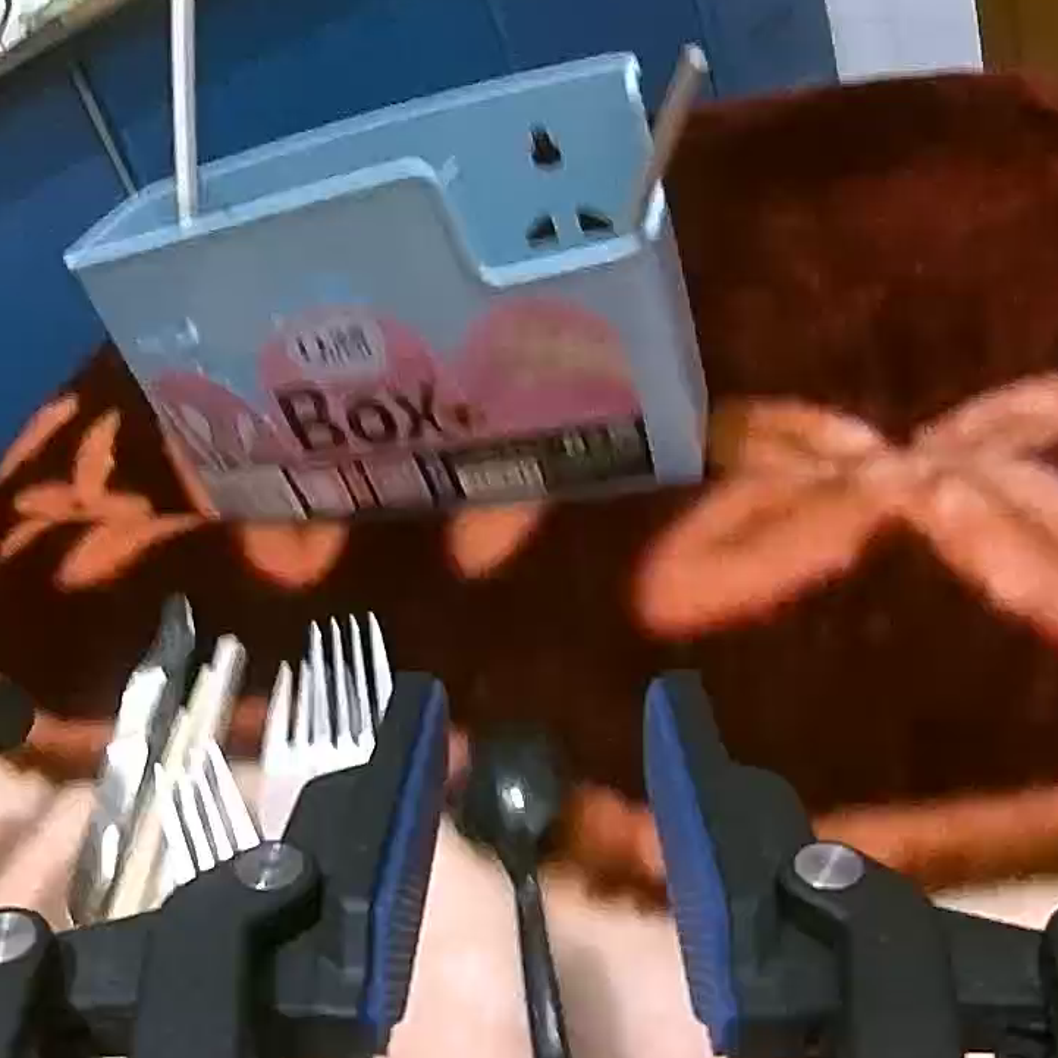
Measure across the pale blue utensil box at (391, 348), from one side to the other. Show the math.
True size: about 13.1 cm
Edges: (343, 122), (426, 507)
Size in the image = sqrt((426 - 343)^2 + (507 - 122)^2) = 394 px
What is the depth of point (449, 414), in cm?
26.4
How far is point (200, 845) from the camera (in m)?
0.204
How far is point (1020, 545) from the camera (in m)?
0.203
